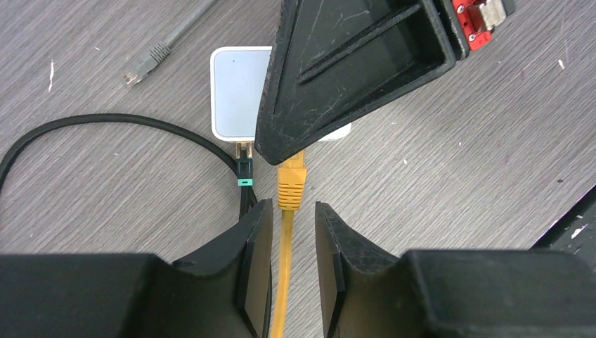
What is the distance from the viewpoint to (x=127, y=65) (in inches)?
9.55

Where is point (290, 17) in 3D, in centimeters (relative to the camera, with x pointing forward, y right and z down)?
(10.2, -0.2, -5.1)

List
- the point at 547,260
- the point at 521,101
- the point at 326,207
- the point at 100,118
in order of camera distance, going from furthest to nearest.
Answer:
1. the point at 521,101
2. the point at 100,118
3. the point at 326,207
4. the point at 547,260

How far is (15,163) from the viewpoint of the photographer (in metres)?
0.238

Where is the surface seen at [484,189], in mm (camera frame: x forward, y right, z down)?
(254, 157, 17)

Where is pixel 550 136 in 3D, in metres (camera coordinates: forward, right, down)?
(0.256, 0.216, -0.028)

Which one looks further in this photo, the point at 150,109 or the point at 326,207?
the point at 150,109

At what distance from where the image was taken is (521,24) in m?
0.254

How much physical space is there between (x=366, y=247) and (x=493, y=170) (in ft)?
0.730

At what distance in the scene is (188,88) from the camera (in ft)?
0.799

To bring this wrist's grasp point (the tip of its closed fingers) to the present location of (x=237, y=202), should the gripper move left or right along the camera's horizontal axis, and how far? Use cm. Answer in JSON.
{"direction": "left", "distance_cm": 4.5}

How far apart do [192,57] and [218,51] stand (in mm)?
34

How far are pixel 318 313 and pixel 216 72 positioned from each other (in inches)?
8.09

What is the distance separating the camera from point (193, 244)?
0.244 metres

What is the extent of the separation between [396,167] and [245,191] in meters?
0.124

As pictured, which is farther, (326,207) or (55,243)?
(55,243)

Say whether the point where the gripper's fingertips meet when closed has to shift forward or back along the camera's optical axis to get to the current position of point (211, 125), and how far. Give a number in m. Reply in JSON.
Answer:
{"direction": "forward", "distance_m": 0.095}

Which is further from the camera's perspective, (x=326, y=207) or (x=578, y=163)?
(x=578, y=163)

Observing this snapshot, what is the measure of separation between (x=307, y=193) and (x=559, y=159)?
0.218 meters

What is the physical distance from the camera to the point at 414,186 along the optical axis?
252 mm

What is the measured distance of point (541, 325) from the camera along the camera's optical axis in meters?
0.029

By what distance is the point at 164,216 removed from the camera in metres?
0.243

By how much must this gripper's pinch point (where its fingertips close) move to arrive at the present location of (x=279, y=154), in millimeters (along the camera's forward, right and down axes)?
(-25, -4, -24)

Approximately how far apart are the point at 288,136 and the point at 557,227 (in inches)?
10.68

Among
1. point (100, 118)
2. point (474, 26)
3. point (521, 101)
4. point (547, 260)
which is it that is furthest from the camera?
point (521, 101)

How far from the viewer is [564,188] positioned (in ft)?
0.842

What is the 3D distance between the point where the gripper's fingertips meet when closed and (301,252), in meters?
0.110
